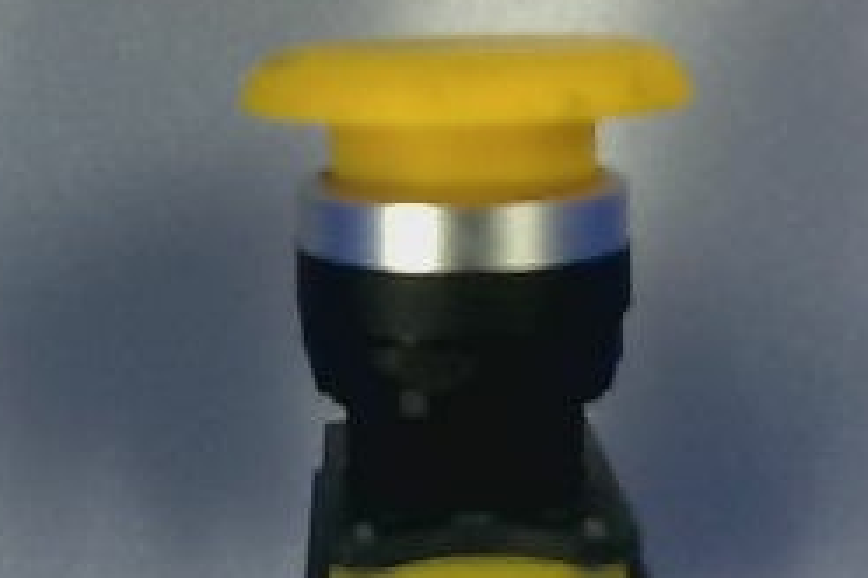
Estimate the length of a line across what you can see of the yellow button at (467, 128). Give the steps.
Actual size ≈ 1.3 cm
Endpoints: (465, 41), (470, 202)
Size in pixels = sqrt((470 - 465)^2 + (202 - 41)^2) = 161 px
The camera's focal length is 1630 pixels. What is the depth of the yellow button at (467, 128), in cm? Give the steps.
Distance = focal length * actual size / size in pixels = 1630 * 1.3 / 161 = 13.2 cm
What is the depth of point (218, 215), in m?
0.18
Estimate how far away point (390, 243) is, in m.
0.13
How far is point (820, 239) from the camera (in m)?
0.19
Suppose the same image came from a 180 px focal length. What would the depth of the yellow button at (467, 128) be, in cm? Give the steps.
Distance = focal length * actual size / size in pixels = 180 * 1.3 / 161 = 1.5 cm
